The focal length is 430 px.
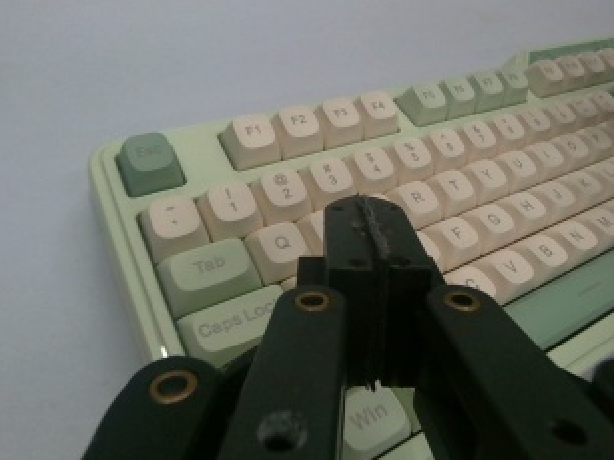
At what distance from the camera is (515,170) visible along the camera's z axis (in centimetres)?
17.9

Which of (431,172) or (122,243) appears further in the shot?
(431,172)

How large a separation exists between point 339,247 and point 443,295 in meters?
0.023

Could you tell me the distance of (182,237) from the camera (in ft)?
0.428

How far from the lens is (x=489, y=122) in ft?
0.633

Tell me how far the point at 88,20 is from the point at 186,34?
56 millimetres

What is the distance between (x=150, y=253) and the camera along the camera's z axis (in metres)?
0.135

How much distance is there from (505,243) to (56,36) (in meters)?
0.253

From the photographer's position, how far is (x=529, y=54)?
247 mm

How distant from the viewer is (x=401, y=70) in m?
0.277

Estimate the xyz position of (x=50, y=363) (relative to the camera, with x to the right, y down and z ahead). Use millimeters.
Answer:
(-80, 42, 136)

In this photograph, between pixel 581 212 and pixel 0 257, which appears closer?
pixel 0 257

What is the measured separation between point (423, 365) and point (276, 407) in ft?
0.115

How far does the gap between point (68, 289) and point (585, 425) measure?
154mm

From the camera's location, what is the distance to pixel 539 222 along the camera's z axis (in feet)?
0.546

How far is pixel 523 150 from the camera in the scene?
191 millimetres

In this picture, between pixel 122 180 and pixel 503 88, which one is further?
pixel 503 88

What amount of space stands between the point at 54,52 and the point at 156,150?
5.49 inches

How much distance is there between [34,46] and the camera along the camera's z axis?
9.12 inches

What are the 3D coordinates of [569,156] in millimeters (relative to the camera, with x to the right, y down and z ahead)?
(119, -34, 193)

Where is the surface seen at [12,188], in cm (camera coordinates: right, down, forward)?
(-11.8, -1.7, 17.4)

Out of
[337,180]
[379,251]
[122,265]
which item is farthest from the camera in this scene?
[337,180]

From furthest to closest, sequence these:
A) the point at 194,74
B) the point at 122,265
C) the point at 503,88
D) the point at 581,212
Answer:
the point at 194,74, the point at 503,88, the point at 581,212, the point at 122,265
